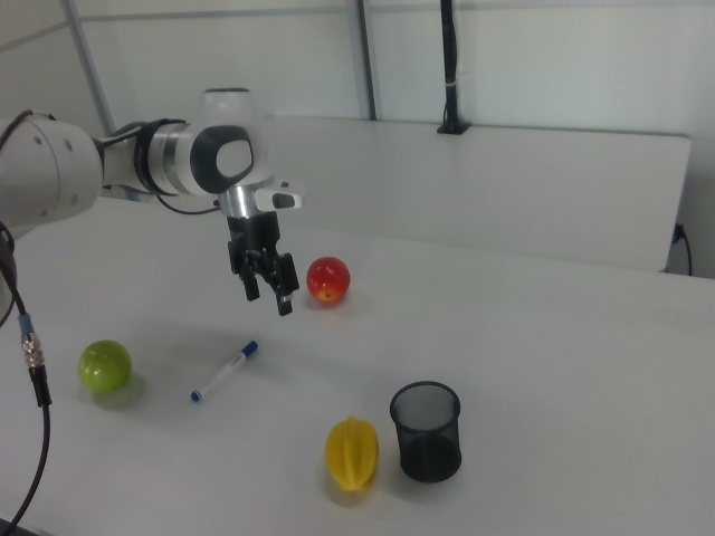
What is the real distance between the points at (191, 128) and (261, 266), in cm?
24.6
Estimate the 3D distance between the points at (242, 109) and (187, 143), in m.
0.11
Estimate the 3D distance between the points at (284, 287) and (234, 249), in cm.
13.4
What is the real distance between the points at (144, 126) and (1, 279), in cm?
40.4
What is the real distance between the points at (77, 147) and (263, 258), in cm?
38.3
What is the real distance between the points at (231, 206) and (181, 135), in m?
0.14
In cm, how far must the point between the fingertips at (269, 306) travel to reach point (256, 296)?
4.4
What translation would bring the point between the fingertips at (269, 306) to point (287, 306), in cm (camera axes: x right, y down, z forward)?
3.4, -0.3, -4.8
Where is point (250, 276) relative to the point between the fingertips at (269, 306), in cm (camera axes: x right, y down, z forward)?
-3.3, -4.8, 1.8
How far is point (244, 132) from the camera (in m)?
0.93
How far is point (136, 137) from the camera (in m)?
0.91
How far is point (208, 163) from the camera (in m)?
0.87
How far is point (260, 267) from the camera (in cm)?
103.3
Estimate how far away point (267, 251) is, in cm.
102.1
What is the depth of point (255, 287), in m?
1.12
